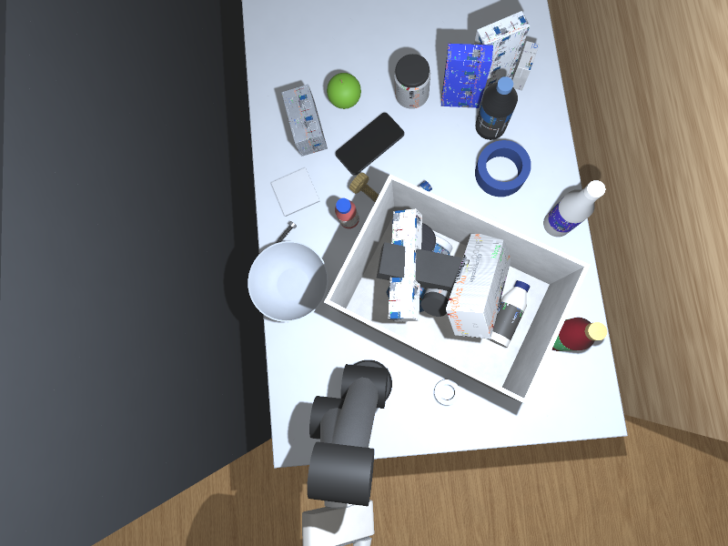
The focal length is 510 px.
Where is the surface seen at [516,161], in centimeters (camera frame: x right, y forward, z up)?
(33.4, 111.2, 24.4)

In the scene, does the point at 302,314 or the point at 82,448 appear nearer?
the point at 82,448

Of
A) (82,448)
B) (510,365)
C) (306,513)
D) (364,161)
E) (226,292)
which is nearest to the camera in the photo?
(82,448)

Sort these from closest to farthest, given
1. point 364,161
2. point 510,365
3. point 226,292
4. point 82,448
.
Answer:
point 82,448 < point 510,365 < point 364,161 < point 226,292

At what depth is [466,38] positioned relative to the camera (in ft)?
3.894

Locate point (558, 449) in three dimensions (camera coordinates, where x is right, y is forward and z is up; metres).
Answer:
(0.623, 1.627, -0.565)

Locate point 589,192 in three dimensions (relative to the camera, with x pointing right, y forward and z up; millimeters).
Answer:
(387, 871, 138)

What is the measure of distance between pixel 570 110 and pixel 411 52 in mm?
583

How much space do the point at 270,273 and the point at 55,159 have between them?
49.4 centimetres

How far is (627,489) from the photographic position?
1.591 metres

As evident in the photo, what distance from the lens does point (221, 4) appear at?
5.339 feet

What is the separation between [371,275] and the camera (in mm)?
1112

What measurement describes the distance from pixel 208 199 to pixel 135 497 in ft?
2.421

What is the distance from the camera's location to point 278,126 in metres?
1.191

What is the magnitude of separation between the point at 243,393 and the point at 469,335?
756 millimetres

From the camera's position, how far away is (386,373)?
95.6 centimetres

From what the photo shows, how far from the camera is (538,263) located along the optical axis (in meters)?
0.972

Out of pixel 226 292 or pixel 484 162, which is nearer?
pixel 484 162

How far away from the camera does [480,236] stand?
968mm

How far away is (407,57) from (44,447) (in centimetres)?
94.6

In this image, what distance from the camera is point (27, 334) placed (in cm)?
62.8

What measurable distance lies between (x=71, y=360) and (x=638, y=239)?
1155 mm

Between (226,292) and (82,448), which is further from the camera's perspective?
(226,292)
